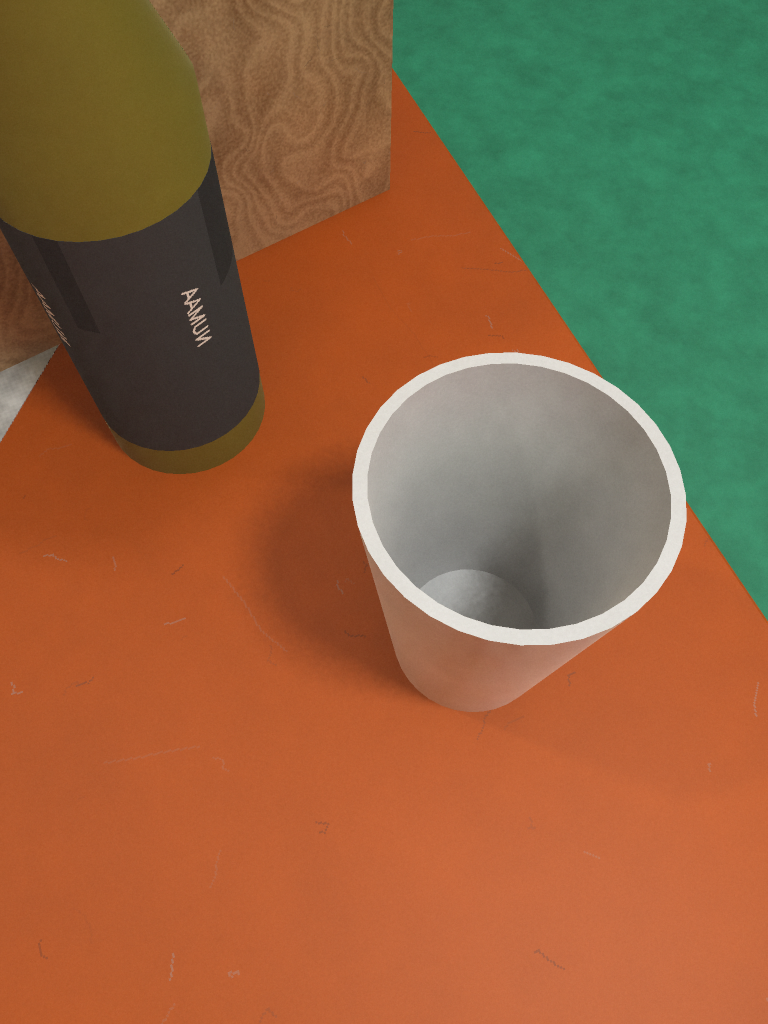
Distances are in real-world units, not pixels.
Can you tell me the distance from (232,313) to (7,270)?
8.8 centimetres

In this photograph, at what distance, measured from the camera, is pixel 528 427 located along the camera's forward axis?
188mm

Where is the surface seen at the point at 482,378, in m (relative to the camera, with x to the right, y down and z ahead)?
(0.022, -0.030, 0.175)

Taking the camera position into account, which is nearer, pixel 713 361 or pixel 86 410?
pixel 86 410

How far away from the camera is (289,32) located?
25.0cm

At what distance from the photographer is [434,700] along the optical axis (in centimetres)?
23.0

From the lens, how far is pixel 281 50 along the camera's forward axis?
0.25 m

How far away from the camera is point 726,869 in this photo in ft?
0.70

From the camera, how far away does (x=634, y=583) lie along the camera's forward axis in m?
0.16

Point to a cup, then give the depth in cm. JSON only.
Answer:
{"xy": [511, 520], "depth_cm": 22.1}

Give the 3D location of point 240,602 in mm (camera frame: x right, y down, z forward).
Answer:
(-45, 28, 247)

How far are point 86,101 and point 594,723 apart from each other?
7.87 inches

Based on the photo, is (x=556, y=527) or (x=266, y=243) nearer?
(x=556, y=527)

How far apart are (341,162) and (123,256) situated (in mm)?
150

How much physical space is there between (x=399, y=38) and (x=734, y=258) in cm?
89.8

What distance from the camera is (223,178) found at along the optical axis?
27.8cm

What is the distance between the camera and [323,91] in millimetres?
274

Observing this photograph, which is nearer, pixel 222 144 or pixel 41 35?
pixel 41 35
